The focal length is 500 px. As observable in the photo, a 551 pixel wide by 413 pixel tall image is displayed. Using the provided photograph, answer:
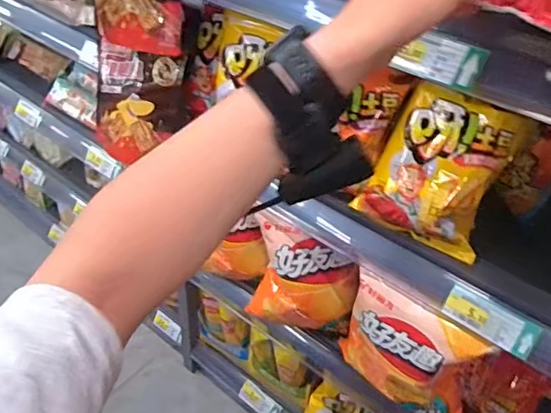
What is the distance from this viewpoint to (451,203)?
1.773 ft

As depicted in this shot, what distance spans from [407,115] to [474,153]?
8.4cm

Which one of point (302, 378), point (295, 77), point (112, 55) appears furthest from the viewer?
point (302, 378)

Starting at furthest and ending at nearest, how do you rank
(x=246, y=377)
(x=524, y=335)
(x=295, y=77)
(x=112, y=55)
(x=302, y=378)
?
1. (x=246, y=377)
2. (x=302, y=378)
3. (x=112, y=55)
4. (x=524, y=335)
5. (x=295, y=77)

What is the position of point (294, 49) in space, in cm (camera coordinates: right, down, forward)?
(1.2, -10.1, 32.2)

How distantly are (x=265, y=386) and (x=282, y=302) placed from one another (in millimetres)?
360

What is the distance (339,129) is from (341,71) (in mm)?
247

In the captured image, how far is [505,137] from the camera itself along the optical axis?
510 mm

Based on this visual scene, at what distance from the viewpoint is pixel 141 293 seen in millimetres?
322

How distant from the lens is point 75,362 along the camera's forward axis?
0.862ft

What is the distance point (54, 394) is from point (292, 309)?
0.527 metres

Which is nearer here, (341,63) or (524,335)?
(341,63)

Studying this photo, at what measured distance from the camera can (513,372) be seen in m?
0.665

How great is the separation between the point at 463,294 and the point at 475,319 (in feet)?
0.093

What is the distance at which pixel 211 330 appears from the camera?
3.499ft

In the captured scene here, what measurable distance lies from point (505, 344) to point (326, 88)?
36.8 cm

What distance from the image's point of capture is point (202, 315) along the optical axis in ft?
3.489

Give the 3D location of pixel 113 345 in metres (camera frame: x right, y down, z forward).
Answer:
(-0.097, 0.083, 0.299)

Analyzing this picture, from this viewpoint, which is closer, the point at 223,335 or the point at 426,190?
the point at 426,190

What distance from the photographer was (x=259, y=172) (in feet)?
1.073

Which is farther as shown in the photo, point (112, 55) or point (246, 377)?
point (246, 377)

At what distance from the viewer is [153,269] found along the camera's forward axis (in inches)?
12.56

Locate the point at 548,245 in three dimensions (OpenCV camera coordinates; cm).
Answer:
(32.8, 4.7, 60.3)
